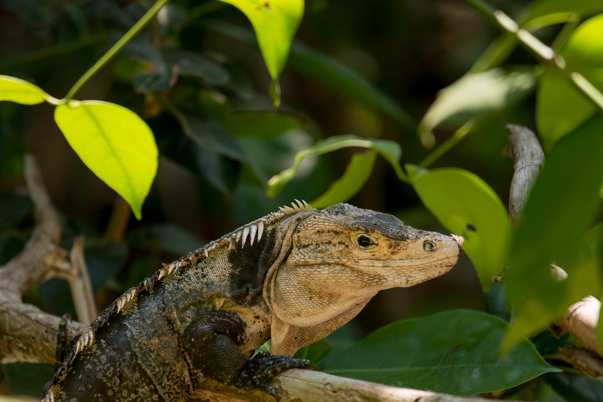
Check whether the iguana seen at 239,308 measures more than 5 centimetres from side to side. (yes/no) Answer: yes
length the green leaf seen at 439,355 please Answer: Roughly 9.7 centimetres.
